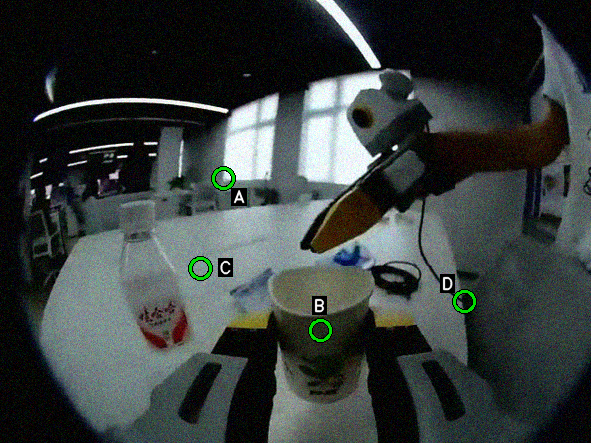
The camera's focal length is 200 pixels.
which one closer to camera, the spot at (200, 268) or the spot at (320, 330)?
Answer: The spot at (320, 330).
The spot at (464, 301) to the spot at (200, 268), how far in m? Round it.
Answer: Approximately 0.55 meters.
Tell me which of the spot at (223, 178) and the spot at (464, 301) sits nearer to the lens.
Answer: That's the spot at (464, 301).
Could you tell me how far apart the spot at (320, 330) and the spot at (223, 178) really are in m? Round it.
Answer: About 4.51 meters apart.
